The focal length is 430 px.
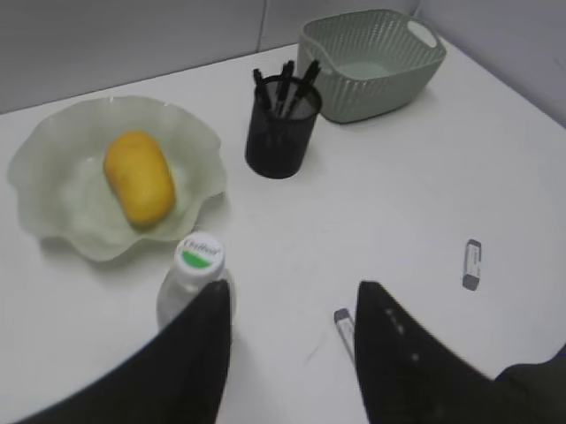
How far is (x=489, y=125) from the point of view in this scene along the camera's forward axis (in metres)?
0.703

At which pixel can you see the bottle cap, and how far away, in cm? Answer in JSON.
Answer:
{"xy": [202, 253], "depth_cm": 27.5}

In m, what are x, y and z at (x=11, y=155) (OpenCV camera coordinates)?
(-0.313, -0.047, 0.506)

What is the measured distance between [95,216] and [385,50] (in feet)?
1.778

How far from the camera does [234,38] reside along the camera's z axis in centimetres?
68.5

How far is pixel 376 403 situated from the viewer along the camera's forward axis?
99 millimetres

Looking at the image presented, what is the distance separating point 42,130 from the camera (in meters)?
0.469

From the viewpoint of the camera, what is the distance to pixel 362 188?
22.37 inches

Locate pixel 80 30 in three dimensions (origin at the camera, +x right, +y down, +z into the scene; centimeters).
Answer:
(-24.5, -20.1, 53.2)

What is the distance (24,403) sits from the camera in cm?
35.0

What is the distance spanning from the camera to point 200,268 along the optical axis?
0.269 metres

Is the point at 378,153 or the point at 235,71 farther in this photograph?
the point at 235,71

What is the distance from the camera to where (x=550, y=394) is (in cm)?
42.4

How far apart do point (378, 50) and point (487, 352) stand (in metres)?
0.514

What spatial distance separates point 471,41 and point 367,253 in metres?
0.559

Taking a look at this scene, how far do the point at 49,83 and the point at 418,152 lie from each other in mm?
505

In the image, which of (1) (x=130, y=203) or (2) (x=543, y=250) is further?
(2) (x=543, y=250)

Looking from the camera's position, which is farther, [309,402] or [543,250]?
[543,250]
